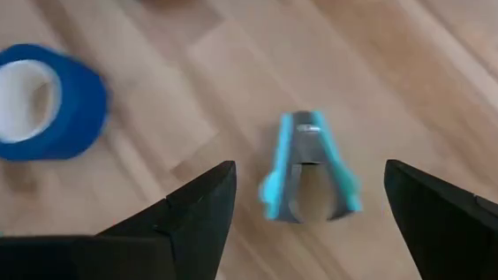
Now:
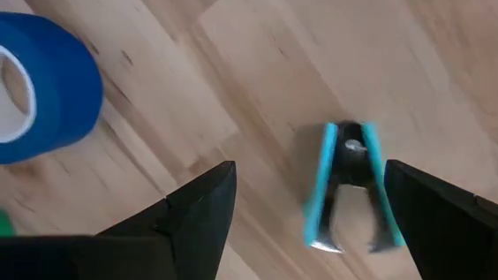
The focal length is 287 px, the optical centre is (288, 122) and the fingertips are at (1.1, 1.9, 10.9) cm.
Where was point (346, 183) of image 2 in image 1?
[303, 160]
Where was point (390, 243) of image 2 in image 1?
[345, 210]
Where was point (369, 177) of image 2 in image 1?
[324, 154]
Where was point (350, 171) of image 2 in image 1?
[306, 149]
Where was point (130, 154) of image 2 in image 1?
[122, 163]
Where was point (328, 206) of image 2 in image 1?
[288, 182]
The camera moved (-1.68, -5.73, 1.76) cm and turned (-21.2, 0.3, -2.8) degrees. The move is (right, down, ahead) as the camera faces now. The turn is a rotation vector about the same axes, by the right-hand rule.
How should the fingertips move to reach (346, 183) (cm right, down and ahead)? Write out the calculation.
Same point in image 1: (303, 160)
Lens distortion: small
With the camera's turn undone = (303, 160) rotated by (21.2, -0.3, 2.8) degrees = (303, 53)
Disparity in y = 53 - 183 = -130 px
Pixels from centre = 53 - 122 = -69 px
Depth = (focal length * move down - pixels from centre * move ahead) / disparity = (287 * (-5.73) - (-69) * 1.76) / (-130) = (-1644.51 - (-121.44)) / (-130) = -1523.07 / (-130) = 11.7 cm
Right of the camera = (x - centre x) * depth / focal length = (346 - 288) * 11.7 / 287 = 2.4 cm
Down from the camera = (y - centre y) * depth / focal length = (183 - 122) * 11.7 / 287 = 2.5 cm
From the fingertips = (right, down, depth) - fingertips = (2.4, 2.5, 11.7) - (1.1, 1.9, 10.9) = (1.3, 0.6, 0.8) cm
Would closing now pinch that exact spot? maybe
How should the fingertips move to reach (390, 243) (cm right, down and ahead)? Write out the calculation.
Same point in image 1: (345, 210)
Lens distortion: small
With the camera's turn undone = (345, 210) rotated by (21.2, -0.3, 2.8) degrees = (339, 104)
Disparity in y = 104 - 243 = -139 px
Pixels from centre = 104 - 122 = -18 px
Depth = (focal length * move down - pixels from centre * move ahead) / disparity = (287 * (-5.73) - (-18) * 1.76) / (-139) = (-1644.51 - (-31.68)) / (-139) = -1612.83 / (-139) = 11.6 cm
Right of the camera = (x - centre x) * depth / focal length = (390 - 288) * 11.6 / 287 = 4.1 cm
Down from the camera = (y - centre y) * depth / focal length = (243 - 122) * 11.6 / 287 = 4.9 cm
From the fingertips = (right, down, depth) - fingertips = (4.1, 4.9, 11.6) - (1.1, 1.9, 10.9) = (3.0, 3.0, 0.7) cm
Would closing now pinch that exact spot? no
